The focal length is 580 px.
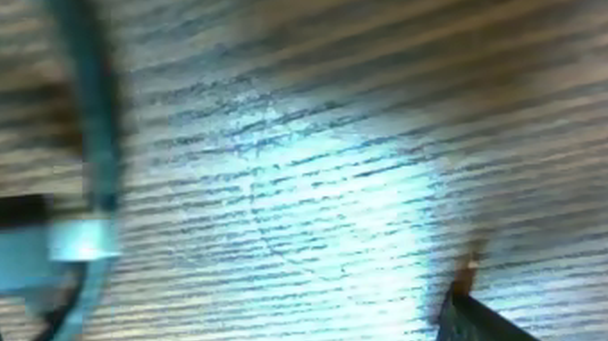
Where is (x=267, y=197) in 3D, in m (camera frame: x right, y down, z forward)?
(-0.006, 0.004, 0.089)

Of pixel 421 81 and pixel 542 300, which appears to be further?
pixel 542 300

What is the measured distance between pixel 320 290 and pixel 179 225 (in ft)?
0.088

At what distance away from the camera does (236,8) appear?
69 millimetres

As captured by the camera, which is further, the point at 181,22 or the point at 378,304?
the point at 378,304

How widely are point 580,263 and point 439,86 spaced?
40 millimetres

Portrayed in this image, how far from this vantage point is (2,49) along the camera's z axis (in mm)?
73

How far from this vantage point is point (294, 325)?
11.0 centimetres

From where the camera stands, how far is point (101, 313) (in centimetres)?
11.0

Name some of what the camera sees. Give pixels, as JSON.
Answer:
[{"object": "cable", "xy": [88, 66]}]

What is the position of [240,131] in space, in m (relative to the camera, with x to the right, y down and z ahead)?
(-0.009, -0.006, 0.081)

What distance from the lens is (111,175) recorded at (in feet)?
0.286

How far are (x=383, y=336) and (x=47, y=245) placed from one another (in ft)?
0.200

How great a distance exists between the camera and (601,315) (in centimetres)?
10.4

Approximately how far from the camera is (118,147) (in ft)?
0.274

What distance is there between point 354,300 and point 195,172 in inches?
1.48

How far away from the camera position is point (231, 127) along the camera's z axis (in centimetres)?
8.1

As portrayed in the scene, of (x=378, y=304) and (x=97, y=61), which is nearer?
(x=97, y=61)
